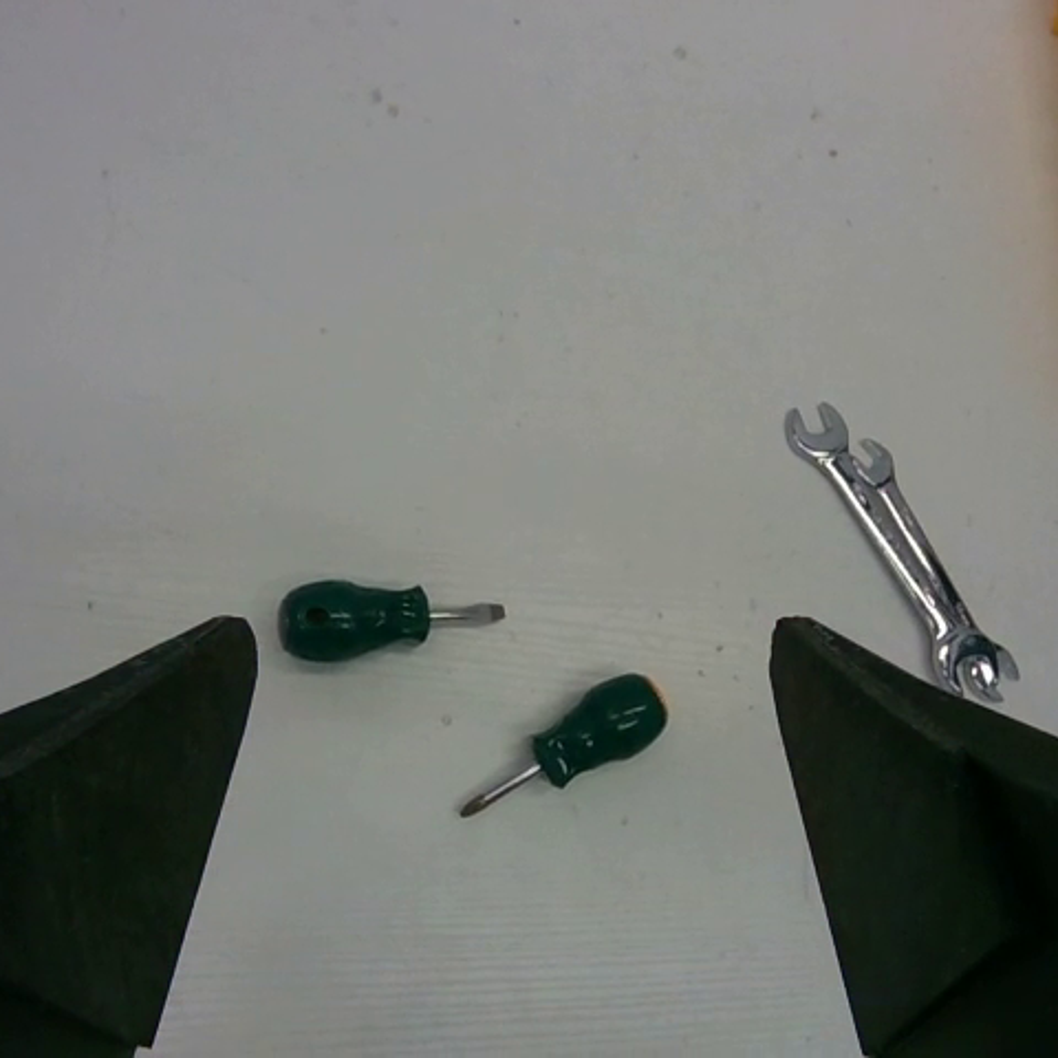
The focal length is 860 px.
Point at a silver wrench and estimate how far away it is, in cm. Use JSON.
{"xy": [962, 651], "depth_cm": 43.2}
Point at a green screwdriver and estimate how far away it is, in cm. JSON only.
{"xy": [329, 618], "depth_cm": 33.7}
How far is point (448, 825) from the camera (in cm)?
35.8
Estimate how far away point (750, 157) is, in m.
0.490
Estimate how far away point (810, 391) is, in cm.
45.8
